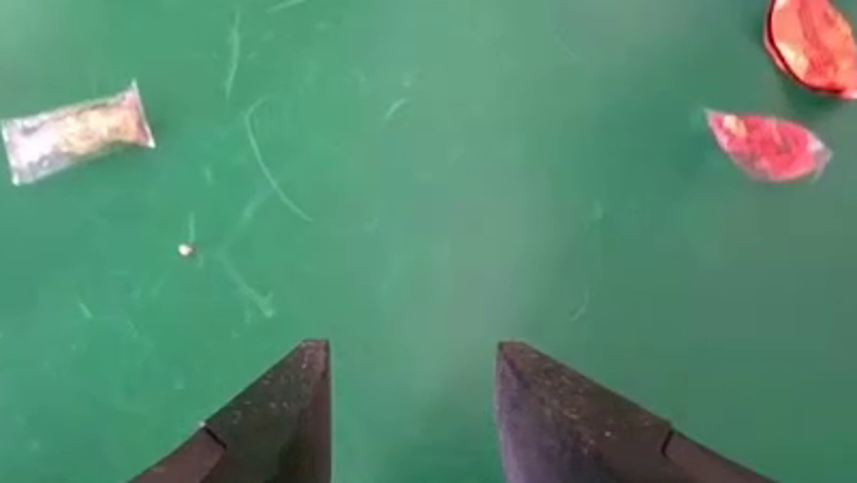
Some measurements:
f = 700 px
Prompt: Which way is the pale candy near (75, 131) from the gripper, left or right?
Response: Left, no doubt.

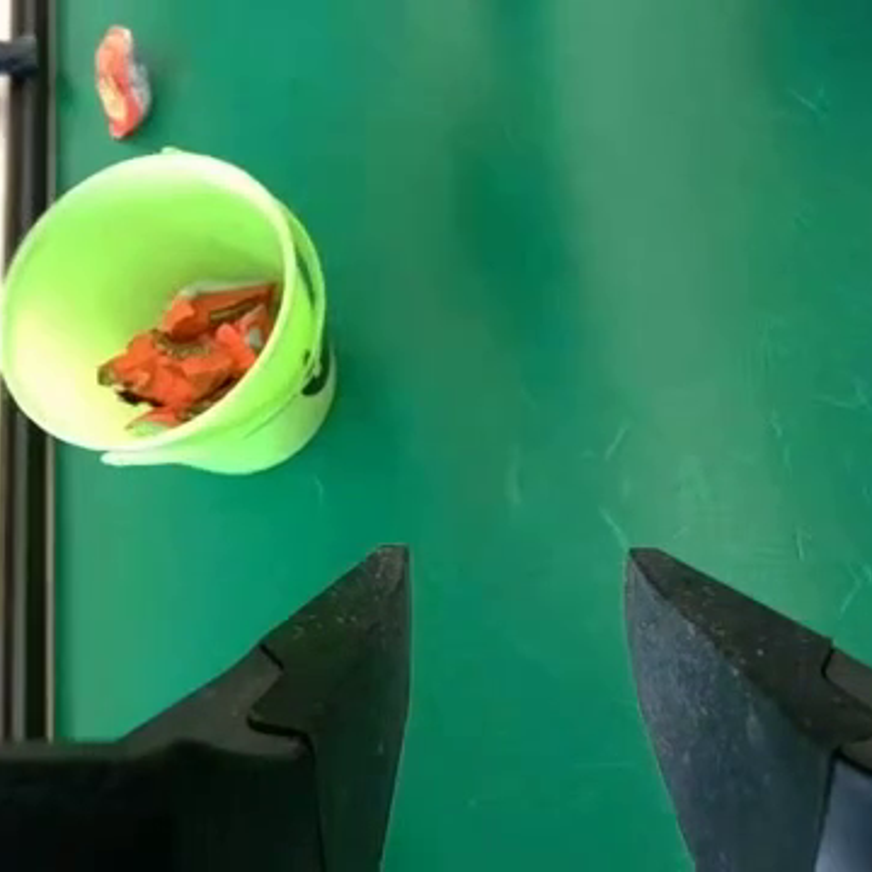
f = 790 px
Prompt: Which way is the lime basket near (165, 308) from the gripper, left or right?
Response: Left, no doubt.

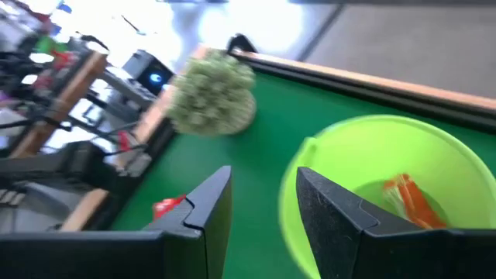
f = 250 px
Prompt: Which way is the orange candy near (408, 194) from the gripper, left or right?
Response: Right, no doubt.

